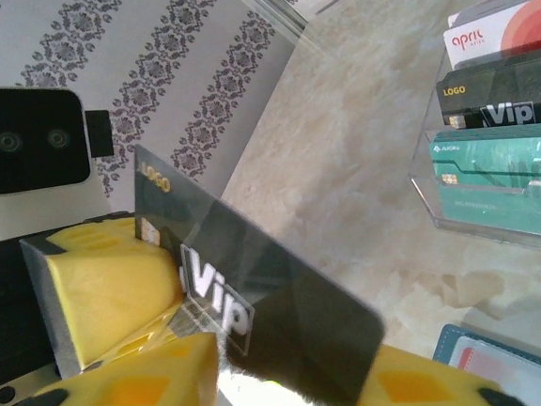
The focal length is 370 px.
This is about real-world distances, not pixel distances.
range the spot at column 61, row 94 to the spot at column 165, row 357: 13.2 cm
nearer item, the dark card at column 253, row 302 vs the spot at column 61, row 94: the dark card at column 253, row 302
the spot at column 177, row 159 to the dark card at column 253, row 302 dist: 66.7 cm
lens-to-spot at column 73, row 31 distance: 62.6 cm
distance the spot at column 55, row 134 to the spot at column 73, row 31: 58.6 cm
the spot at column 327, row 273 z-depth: 34.2 cm
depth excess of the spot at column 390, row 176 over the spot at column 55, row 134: 17.5 cm
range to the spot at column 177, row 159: 71.4 cm
